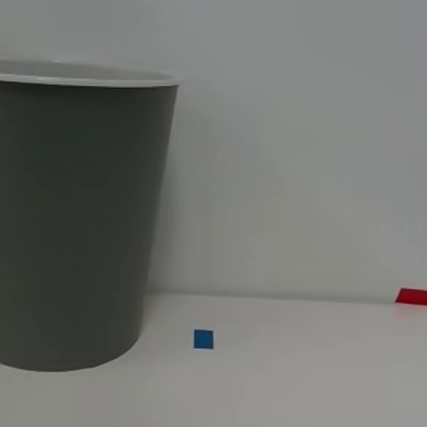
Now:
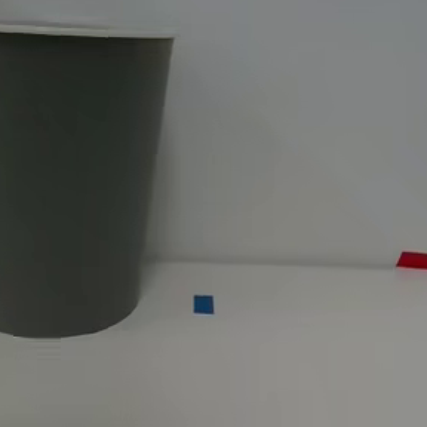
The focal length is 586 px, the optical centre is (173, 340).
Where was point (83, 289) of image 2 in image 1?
[85, 325]
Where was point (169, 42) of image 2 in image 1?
[174, 89]
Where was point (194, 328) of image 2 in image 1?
[194, 361]
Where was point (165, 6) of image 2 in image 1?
[170, 50]
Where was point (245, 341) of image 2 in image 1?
[244, 378]
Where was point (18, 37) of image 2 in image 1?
[26, 86]
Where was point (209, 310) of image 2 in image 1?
[209, 345]
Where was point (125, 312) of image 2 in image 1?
[126, 346]
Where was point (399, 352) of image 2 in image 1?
[397, 390]
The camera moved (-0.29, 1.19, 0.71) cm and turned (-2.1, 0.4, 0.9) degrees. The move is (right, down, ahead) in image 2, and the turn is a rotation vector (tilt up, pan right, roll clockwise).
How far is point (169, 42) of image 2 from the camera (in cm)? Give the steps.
In image 1: (174, 89)
Lens distortion: too large to triangulate
Estimated depth ~ 41.4 cm
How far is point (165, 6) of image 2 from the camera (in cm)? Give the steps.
In image 1: (170, 50)
Lens distortion: too large to triangulate
Estimated depth ~ 51.4 cm
